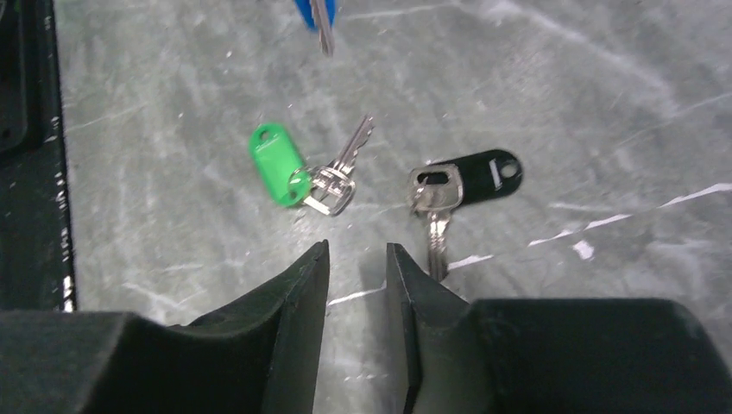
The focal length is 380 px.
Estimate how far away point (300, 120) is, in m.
0.20
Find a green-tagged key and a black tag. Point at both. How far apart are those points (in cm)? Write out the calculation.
Green-tagged key: at (273, 150), depth ≈ 19.0 cm
Black tag: at (491, 172), depth ≈ 16.7 cm
Gap in the image plane ≈ 10.5 cm
Depth gap = 19.0 - 16.7 = 2.3 cm
Distance = √(gap in the image plane² + depth gap²) = √(10.5² + 2.3²) = 10.7 cm
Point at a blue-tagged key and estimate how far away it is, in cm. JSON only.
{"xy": [318, 25], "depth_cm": 20.4}
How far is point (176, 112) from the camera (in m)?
0.21
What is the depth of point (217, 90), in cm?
21.0
